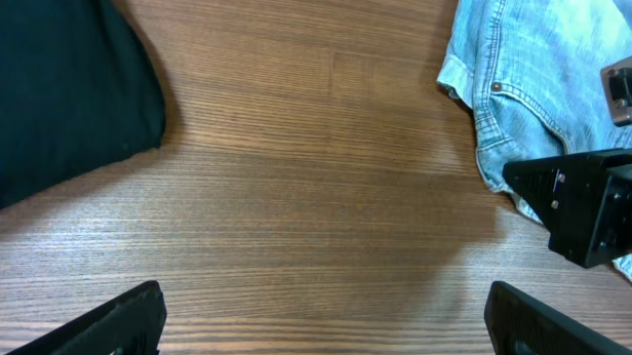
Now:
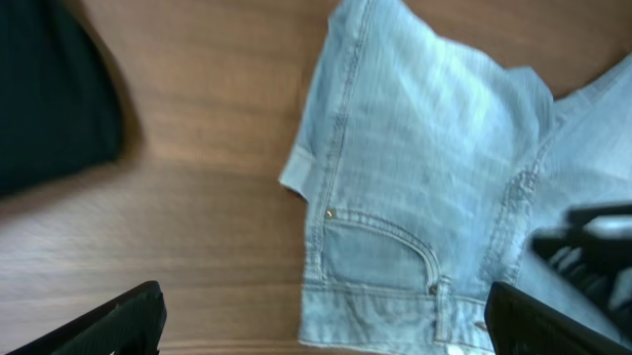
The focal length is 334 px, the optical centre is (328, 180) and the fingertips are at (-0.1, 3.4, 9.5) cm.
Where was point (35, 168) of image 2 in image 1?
[90, 153]
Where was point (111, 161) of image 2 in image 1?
[156, 148]
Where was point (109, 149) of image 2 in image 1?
[153, 134]
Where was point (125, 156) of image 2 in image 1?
[168, 143]
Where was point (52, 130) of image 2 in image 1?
[104, 116]
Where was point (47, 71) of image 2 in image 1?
[98, 61]
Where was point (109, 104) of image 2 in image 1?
[153, 90]
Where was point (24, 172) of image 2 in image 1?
[81, 157]
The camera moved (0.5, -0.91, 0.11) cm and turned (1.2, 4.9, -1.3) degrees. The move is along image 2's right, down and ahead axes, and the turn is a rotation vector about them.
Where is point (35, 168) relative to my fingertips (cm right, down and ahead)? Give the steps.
Same point in image 1: (90, 153)
Lens distortion: small
Without the rotation = (90, 153) rotated by (-1.2, -4.9, 1.3) degrees = (45, 152)
Disparity in y = 152 − 168 = -16 px
Pixels from centre = 152 − 180 = -28 px
Depth = (focal length × move down − pixels from centre × move ahead) / disparity = (334 × (-0.91) − (-28) × 0.11) / (-16) = (-303.94 − (-3.08)) / (-16) = -300.86 / (-16) = 18.8 cm
Right of the camera ≈ -16.7 cm
Down from the camera ≈ -0.7 cm
Offset = (right, down, depth) − fingertips = (-16.7, -0.7, 18.8) − (-0.1, 3.4, 9.5) = (-16.6, -4.1, 9.3) cm
If I closed now, would that point be between the fingertips? no
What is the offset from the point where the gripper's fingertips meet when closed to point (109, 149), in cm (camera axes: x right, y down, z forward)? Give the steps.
Same point in image 1: (153, 134)
Lens distortion: small
Without the rotation = (153, 134) rotated by (-1.2, -4.9, 1.3) degrees = (116, 134)
Disparity in y = 134 − 149 = -15 px
Pixels from centre = 134 − 180 = -46 px
Depth = (focal length × move down − pixels from centre × move ahead) / disparity = (334 × (-0.91) − (-46) × 0.11) / (-15) = (-303.94 − (-5.06)) / (-15) = -298.88 / (-15) = 19.9 cm
Right of the camera ≈ -13.2 cm
Down from the camera ≈ -1.9 cm
Offset = (right, down, depth) − fingertips = (-13.2, -1.9, 19.9) − (-0.1, 3.4, 9.5) = (-13.1, -5.3, 10.4) cm
If I closed now, would that point be between the fingertips? no
